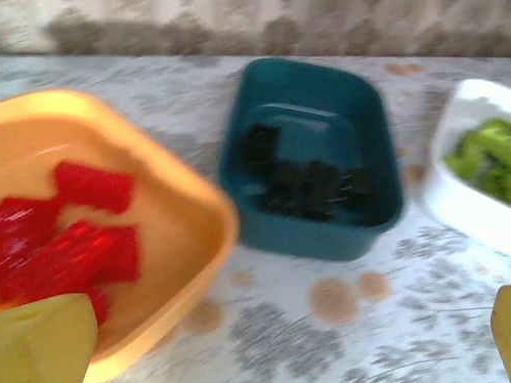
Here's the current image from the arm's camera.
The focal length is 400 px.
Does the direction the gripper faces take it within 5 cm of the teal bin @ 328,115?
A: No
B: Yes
A
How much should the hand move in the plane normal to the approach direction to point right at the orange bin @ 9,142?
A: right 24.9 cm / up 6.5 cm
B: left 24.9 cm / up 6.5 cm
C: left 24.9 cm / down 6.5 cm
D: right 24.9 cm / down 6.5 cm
C
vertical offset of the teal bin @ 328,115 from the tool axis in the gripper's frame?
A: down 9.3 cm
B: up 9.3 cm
A
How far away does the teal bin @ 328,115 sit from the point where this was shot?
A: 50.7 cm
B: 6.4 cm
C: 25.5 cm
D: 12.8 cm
A
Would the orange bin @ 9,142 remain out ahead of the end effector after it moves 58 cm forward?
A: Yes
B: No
B
